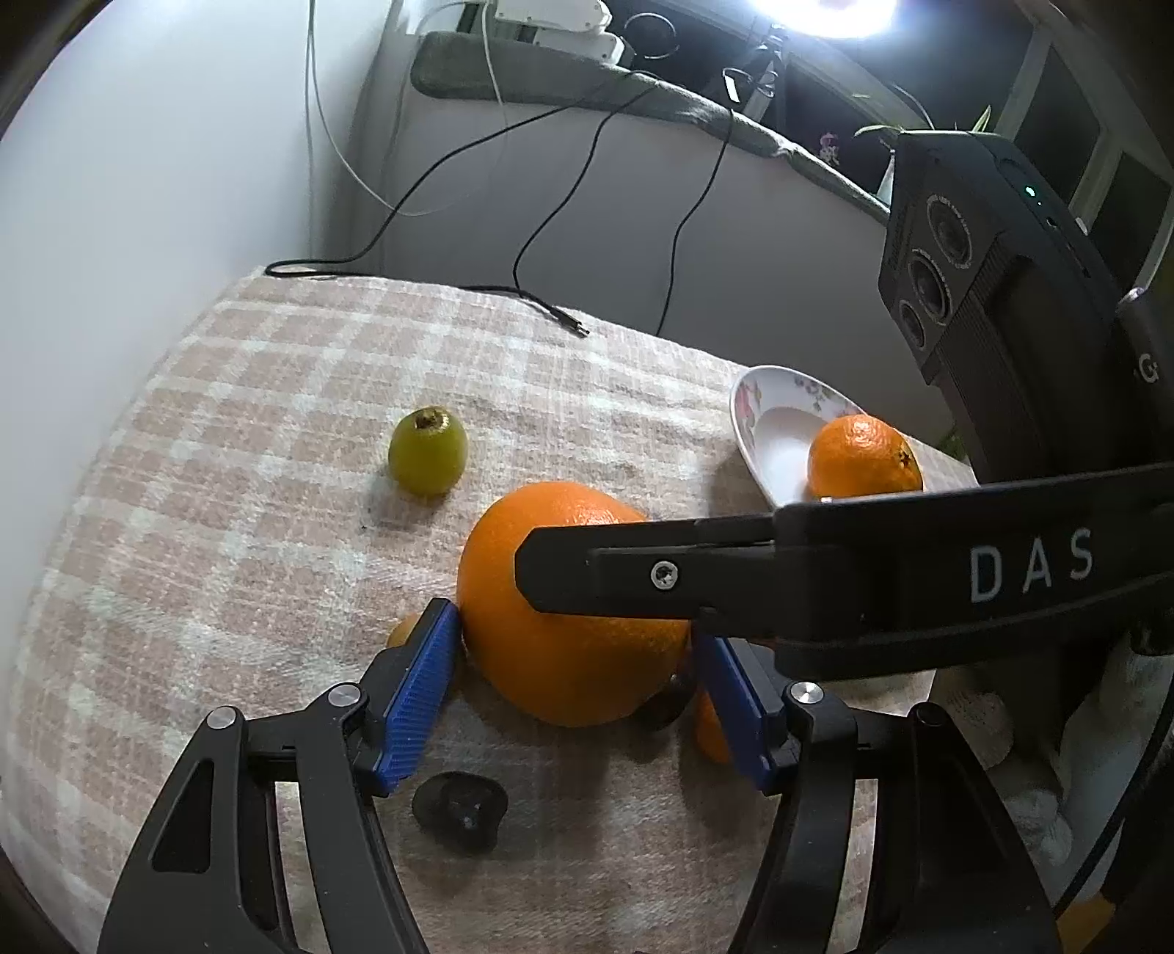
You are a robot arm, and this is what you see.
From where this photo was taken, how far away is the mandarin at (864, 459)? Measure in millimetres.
Maybe 200 millimetres.

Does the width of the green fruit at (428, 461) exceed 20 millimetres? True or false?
True

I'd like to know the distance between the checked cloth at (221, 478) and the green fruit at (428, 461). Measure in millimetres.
The distance is about 94 millimetres.

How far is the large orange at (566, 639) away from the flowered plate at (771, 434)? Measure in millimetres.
Just about 210 millimetres.

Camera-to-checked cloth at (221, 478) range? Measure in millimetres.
144 millimetres from the camera.

